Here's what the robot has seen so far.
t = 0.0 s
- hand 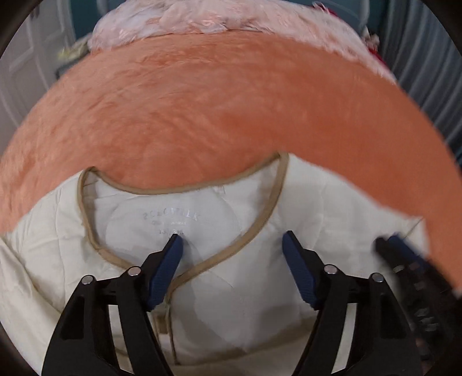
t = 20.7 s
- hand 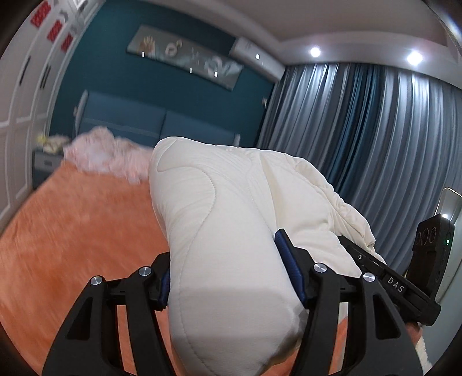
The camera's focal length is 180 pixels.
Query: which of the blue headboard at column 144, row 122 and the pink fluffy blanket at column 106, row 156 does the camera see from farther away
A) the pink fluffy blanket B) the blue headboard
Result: B)
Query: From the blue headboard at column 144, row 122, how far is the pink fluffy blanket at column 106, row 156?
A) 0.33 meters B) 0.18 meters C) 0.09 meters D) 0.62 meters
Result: D)
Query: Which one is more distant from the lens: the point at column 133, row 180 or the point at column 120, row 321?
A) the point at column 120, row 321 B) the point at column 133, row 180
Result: B)
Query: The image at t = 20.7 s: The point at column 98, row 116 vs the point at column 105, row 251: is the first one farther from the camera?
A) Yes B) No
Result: A)
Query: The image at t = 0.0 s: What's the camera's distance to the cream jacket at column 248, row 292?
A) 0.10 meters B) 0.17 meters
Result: A)
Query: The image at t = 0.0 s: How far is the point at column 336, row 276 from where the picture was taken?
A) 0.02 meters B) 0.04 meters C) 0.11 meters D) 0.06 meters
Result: D)
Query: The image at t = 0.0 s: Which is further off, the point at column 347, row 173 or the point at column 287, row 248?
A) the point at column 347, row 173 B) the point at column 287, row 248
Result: A)
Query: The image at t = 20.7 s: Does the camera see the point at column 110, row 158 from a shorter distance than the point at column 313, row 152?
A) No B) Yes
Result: B)
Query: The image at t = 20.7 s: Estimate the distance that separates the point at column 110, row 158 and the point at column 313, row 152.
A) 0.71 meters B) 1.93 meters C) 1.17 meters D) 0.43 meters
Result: B)
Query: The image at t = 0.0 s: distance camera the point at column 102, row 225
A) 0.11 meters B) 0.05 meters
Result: A)
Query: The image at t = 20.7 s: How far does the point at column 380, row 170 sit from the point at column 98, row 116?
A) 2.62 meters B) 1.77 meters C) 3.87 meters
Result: A)
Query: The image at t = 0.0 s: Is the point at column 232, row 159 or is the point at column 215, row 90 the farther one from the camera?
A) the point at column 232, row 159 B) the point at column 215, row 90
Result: B)
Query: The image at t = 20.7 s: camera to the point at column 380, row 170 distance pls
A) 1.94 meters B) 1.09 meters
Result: B)
